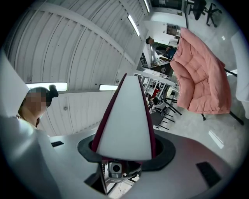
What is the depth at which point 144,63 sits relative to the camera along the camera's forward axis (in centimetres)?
562.1

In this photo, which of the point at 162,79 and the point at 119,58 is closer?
the point at 119,58

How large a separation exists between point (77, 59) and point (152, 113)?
2.539m

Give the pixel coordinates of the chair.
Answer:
[202, 77]

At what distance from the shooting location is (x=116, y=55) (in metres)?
2.188

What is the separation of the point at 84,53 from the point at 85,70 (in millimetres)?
494

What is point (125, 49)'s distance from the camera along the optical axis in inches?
94.86

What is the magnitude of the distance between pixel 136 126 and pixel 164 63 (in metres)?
6.433

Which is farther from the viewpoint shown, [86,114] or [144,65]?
[144,65]

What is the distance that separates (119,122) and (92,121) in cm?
325.4

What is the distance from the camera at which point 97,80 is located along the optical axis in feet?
6.523

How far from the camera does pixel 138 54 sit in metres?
3.372

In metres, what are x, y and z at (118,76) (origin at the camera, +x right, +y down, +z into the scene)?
(-0.361, -1.182, 2.957)

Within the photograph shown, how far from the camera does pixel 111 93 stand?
298.4 cm

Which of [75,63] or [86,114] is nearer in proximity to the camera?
[75,63]

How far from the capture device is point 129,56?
272.3 cm

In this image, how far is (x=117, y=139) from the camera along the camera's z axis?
0.061 meters

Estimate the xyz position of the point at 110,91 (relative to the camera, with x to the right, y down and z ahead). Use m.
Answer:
(-0.714, -0.365, 2.721)
